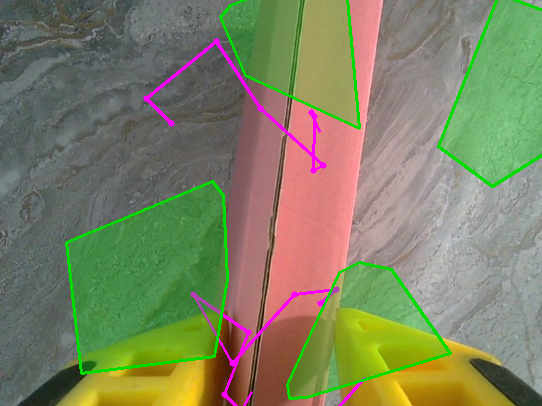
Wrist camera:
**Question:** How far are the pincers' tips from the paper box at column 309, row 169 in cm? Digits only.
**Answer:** 4.6

